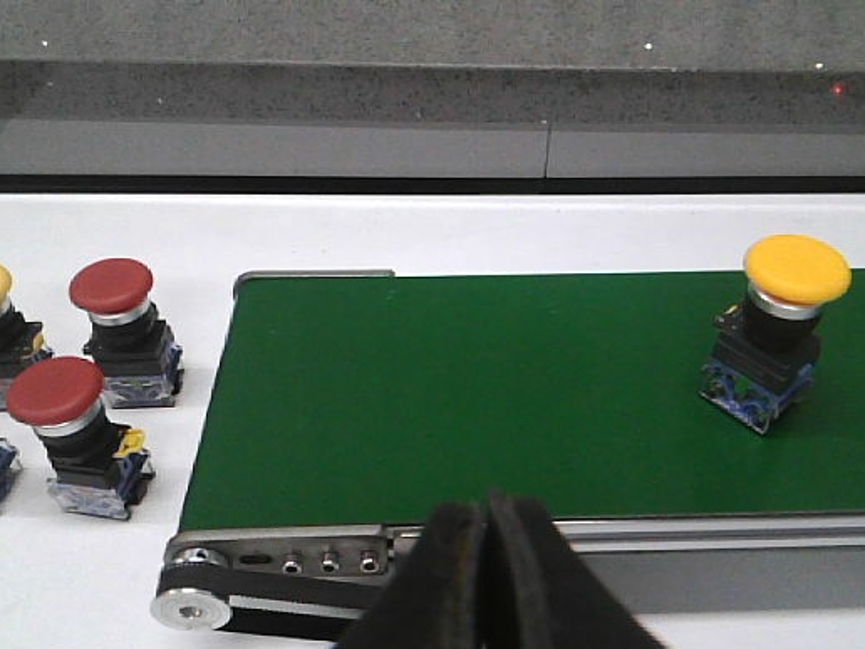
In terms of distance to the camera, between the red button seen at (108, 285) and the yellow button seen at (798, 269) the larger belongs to the red button.
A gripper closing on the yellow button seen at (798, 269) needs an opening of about 0.037 m.
